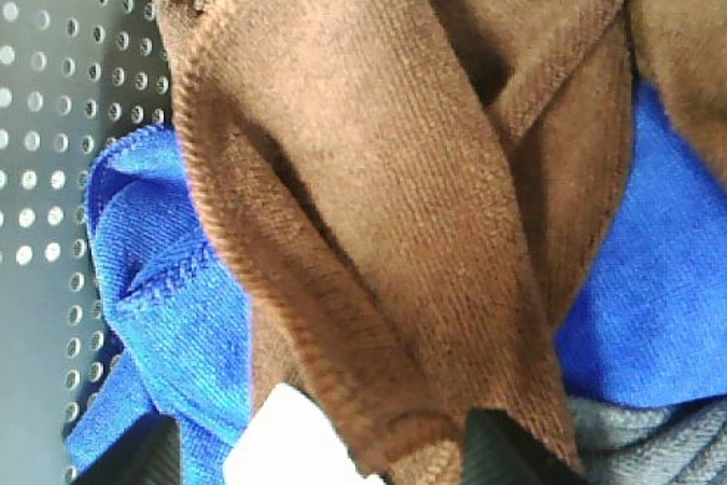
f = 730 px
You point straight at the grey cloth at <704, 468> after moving 3.5 inches to the right and 1.1 inches down.
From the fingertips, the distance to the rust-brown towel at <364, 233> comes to 1.8 inches.
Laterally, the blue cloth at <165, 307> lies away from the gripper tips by 1.5 inches to the left.
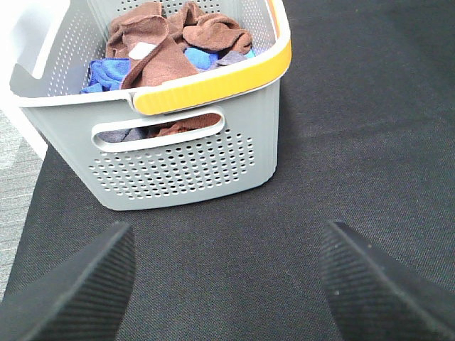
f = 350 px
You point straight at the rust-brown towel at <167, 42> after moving 2.9 inches to the left and 1.8 inches up.
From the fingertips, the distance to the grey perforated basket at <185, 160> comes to 9.2 inches.
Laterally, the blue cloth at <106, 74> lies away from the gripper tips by 6.3 inches to the left.
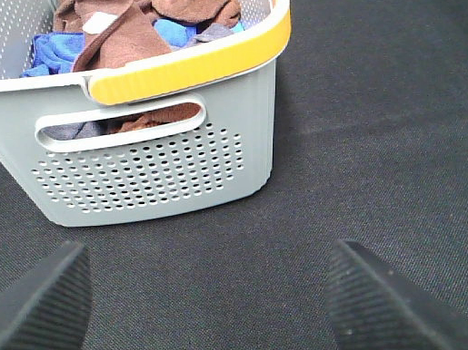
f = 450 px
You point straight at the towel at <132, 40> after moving 2.7 inches to the left and 0.8 inches up.
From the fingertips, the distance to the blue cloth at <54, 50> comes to 17.1 inches.
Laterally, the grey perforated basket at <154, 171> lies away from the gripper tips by 1.5 inches to the left.
